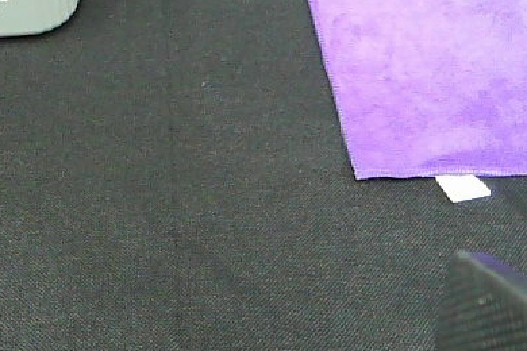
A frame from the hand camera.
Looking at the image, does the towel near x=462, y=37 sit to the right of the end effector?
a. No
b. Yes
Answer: b
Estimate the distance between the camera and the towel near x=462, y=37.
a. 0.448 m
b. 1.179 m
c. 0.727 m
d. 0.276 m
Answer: a
